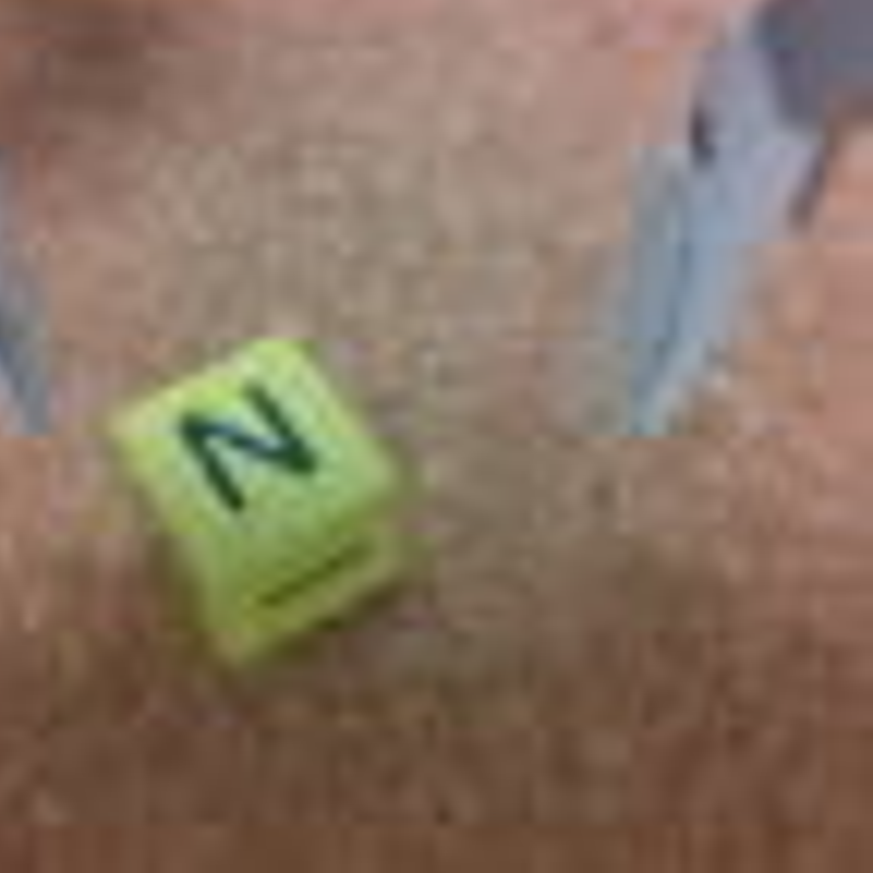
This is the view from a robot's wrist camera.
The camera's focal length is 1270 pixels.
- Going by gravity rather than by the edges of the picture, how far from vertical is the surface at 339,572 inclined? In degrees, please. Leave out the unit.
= 2
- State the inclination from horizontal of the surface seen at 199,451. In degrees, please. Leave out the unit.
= 2
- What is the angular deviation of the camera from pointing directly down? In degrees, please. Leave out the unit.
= 32
